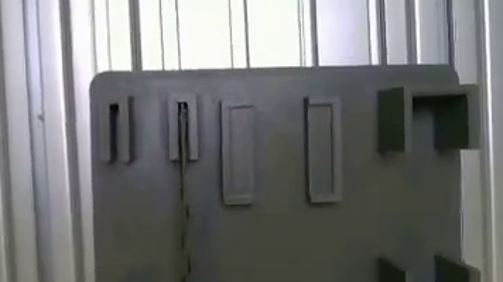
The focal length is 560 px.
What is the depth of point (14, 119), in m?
0.321
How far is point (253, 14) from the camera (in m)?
0.318
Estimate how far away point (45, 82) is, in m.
0.320
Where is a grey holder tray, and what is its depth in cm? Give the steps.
Location: (324, 169)
Edges: (94, 231), (457, 228)
Size in pixels = √((457 - 94)² + (231 - 228)²) = 363 px
Real size ≈ 20.6 cm
Distance = focal length · real size / size in pixels = 560 · 20.6 / 363 = 31.8 cm
